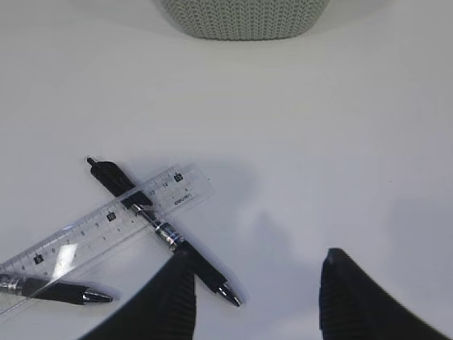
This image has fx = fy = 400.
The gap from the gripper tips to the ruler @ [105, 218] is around 17.2 cm.
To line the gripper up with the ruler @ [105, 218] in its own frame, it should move 9.6 cm left and 5.9 cm down.
